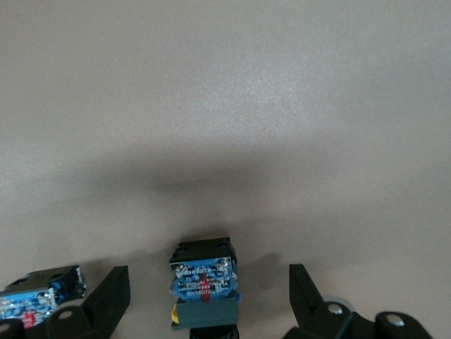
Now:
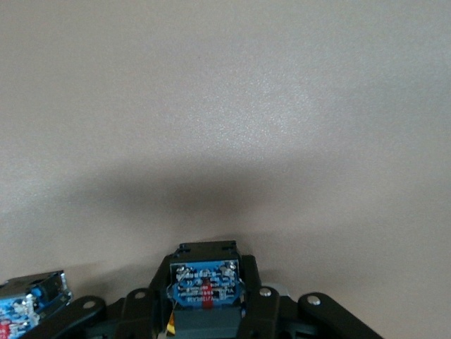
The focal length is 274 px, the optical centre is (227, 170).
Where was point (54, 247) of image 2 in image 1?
[68, 244]
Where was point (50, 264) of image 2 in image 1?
[66, 259]
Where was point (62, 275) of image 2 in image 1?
[77, 269]
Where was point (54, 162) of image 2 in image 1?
[66, 167]
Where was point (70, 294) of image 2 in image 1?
[85, 286]
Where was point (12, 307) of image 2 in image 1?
[36, 299]
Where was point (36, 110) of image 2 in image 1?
[48, 120]
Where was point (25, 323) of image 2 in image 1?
[48, 313]
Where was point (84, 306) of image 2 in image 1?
on the gripper
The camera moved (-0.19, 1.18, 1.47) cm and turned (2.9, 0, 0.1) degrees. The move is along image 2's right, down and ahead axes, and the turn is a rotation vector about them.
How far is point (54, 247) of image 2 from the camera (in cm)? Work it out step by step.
Match in image 1: (68, 244)
Lens distortion: small
Without the rotation = (68, 244) rotated by (-2.9, 0, -0.1) degrees = (66, 259)
Parallax in x = 66 - 54 = 12 px
Pixels from centre = 66 - 227 = -161 px
Depth = (focal length * move right - pixels from centre * move ahead) / parallax = (274 * (-0.19) - (-161) * 1.47) / 12 = (-52.06 - (-236.67)) / 12 = 184.61 / 12 = 15.4 cm
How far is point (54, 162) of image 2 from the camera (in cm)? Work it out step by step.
Match in image 1: (66, 167)
Lens distortion: small
Without the rotation = (66, 167) rotated by (-2.9, 0, -0.1) degrees = (66, 181)
Parallax in y = 181 - 162 = 19 px
Pixels from centre = 181 - 170 = 11 px
Depth = (focal length * move down - pixels from centre * move ahead) / parallax = (274 * 1.18 - 11 * 1.47) / 19 = (323.32 - 16.17) / 19 = 307.15 / 19 = 16.2 cm
